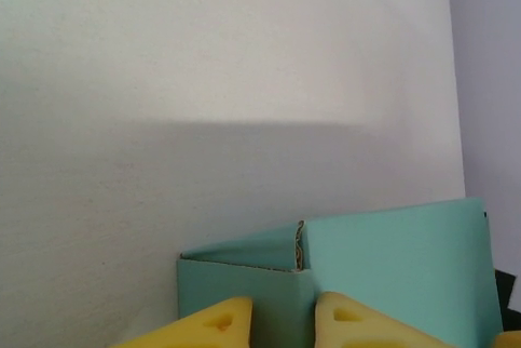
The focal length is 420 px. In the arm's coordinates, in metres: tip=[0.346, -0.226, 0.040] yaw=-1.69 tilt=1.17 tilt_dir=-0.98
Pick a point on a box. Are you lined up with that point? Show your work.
Box: pixel (398, 259)
Spot straight below the gripper: (179, 308)
Error right in the image ≈ 0.051 m
Error up in the image ≈ 0.011 m
Image right, in the arm's axes = (cos(yaw), sin(yaw)) = (cos(-1.69), sin(-1.69)) = (-0.119, -0.993)
Image up, in the arm's axes = (-sin(yaw), cos(yaw)) = (0.993, -0.119)
Move = error right * image right + error up * image up = 0.051 * (-0.119, -0.993) + 0.011 * (0.993, -0.119) = (0.005, -0.052) m
Target = tip + move = (0.346, -0.226) + (0.005, -0.052) = (0.351, -0.278) m
Distance to move = sqrt(0.005^2 + (-0.052)^2) = 0.052 m
Lined up (within 0.02 m)? 0.052 >= 0.02, so no
